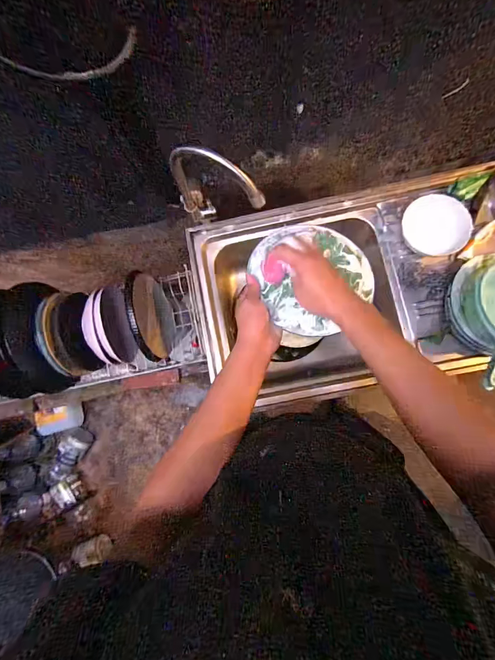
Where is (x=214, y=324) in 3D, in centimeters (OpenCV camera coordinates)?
(-8.2, -1.5, 80.4)

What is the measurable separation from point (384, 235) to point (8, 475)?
1.607 m

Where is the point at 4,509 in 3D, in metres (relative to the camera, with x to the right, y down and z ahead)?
(-0.955, 0.706, 1.288)

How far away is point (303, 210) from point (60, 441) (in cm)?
138.1

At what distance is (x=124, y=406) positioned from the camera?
1.564 m

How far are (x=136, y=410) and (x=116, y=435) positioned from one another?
0.172 meters

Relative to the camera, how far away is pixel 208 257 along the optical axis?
0.826 metres

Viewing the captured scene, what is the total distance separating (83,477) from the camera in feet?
4.748

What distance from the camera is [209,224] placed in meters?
0.808

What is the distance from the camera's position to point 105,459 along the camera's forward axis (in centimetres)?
150.5

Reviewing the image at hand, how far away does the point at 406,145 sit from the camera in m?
0.755

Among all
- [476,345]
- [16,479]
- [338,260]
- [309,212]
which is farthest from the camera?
[16,479]

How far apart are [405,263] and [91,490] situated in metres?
1.540

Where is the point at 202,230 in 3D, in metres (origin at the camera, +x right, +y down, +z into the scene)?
(-0.110, -0.244, 0.809)

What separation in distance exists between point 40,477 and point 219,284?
1.201 metres

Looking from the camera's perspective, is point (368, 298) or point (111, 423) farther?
point (111, 423)

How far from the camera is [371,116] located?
702mm

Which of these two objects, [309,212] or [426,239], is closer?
[426,239]

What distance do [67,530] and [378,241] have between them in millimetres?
1638

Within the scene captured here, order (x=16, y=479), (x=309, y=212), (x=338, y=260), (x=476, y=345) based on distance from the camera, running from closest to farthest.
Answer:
(x=338, y=260)
(x=476, y=345)
(x=309, y=212)
(x=16, y=479)

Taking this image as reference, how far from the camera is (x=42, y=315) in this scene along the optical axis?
29.29 inches

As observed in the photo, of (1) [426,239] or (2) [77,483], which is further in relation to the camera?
(2) [77,483]

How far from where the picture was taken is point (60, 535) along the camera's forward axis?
4.512 ft
